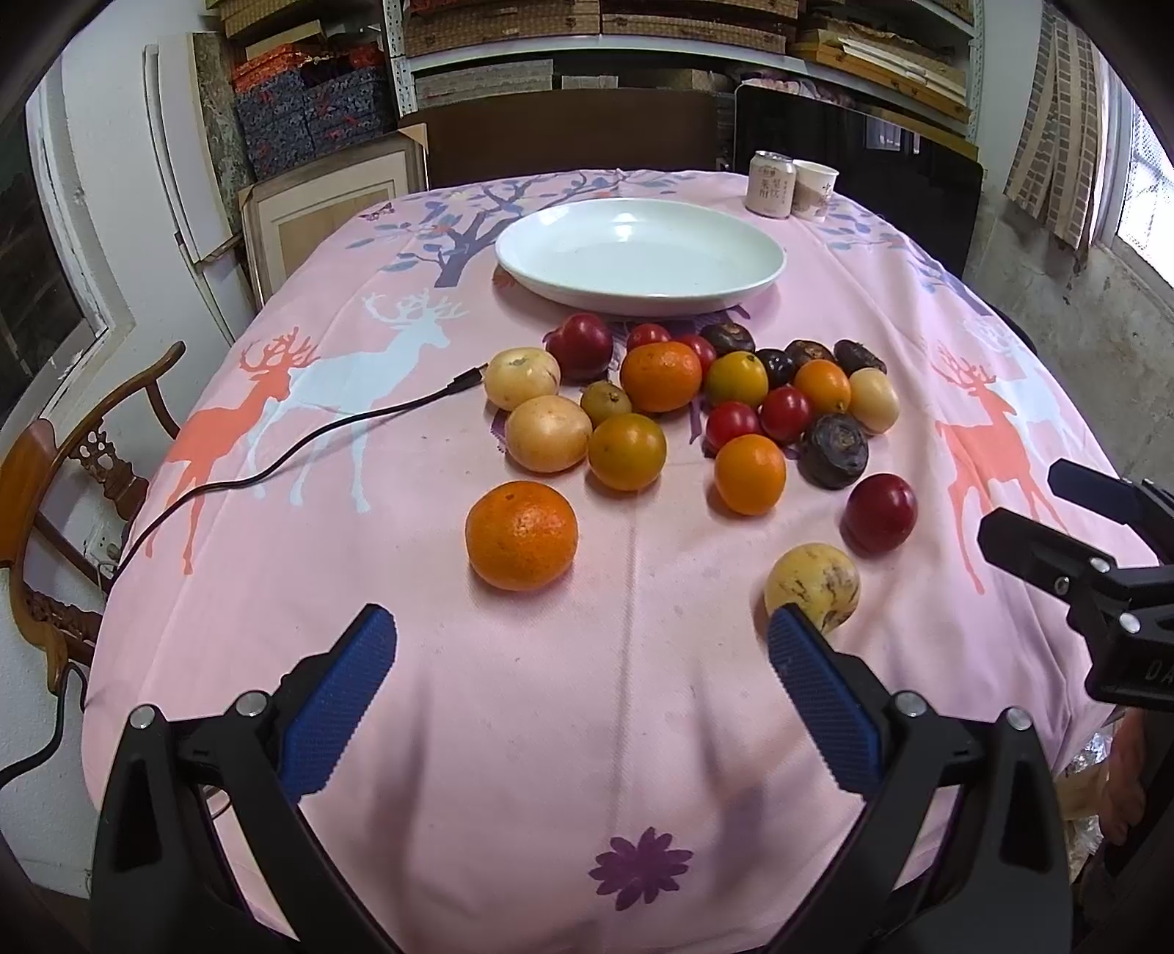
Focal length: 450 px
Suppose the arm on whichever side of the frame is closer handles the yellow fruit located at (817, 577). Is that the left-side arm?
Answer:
no
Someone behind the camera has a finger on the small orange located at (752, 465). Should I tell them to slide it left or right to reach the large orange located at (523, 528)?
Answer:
left
